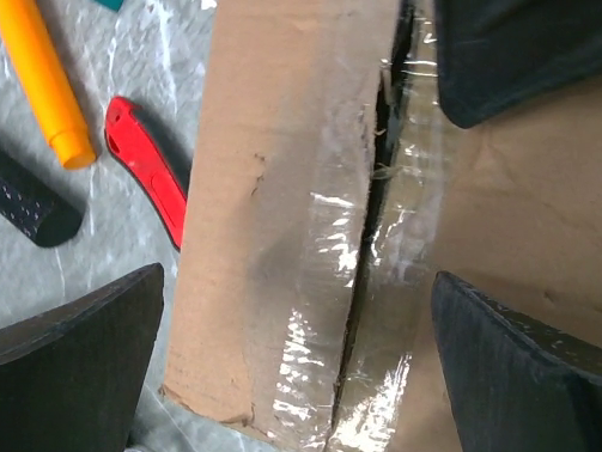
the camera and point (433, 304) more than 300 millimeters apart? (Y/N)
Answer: N.
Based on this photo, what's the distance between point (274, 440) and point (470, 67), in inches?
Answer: 5.8 inches.
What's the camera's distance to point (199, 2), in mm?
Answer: 329 millimeters.
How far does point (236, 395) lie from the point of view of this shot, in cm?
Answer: 18.7 centimeters.
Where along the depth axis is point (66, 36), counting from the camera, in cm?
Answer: 39.0 centimeters.
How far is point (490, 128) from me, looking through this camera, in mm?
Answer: 153 millimeters.
